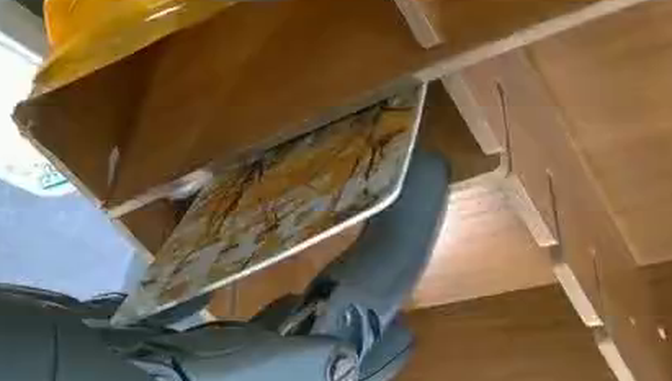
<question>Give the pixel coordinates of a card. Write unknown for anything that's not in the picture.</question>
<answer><283, 200></answer>
